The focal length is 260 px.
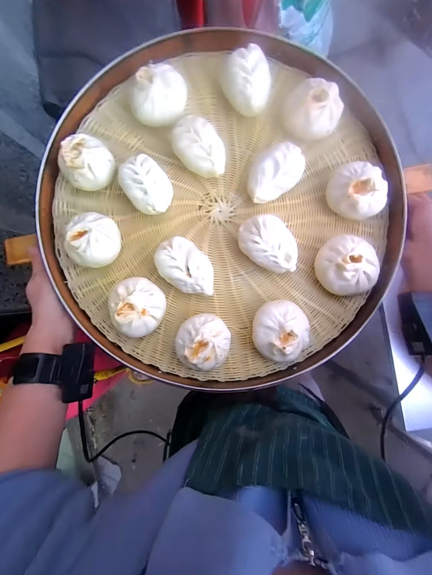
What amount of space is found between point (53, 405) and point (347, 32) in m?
2.050

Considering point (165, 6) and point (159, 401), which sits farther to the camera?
point (159, 401)

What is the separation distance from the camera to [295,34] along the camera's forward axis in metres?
1.010

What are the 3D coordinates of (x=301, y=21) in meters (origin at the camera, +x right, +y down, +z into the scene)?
(0.332, -1.042, 1.004)

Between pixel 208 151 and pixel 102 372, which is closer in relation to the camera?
pixel 208 151

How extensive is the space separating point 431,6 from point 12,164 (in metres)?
2.083

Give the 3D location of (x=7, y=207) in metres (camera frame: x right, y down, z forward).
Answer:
(-0.459, -0.177, 0.567)

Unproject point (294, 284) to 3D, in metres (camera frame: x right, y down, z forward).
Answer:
(0.112, -0.005, 0.367)

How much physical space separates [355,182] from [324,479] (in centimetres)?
32.7

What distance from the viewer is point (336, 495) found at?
185 millimetres

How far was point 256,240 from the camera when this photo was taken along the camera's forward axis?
32.7cm

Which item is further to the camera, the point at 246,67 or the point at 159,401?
the point at 159,401

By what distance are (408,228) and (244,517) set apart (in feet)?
1.205

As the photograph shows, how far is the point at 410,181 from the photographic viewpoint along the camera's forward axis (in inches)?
15.00

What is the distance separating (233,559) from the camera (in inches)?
5.56

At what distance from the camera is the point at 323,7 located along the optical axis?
1.028 metres

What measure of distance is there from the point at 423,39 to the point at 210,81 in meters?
1.792

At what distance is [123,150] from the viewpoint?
37.6cm

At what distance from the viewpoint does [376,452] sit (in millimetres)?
1146

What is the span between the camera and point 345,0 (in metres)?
1.355

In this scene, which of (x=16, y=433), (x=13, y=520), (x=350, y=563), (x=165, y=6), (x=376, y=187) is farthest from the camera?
(x=165, y=6)

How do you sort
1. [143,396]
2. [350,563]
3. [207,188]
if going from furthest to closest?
1. [143,396]
2. [207,188]
3. [350,563]

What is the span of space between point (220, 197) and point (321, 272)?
0.178 meters
